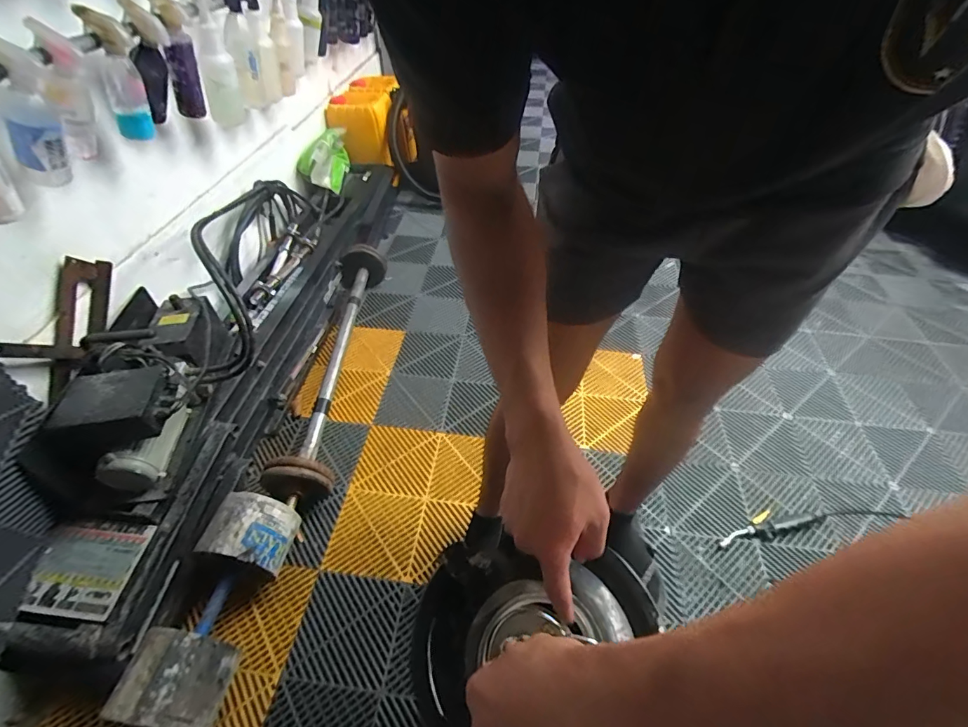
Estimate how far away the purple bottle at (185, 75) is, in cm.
107.9
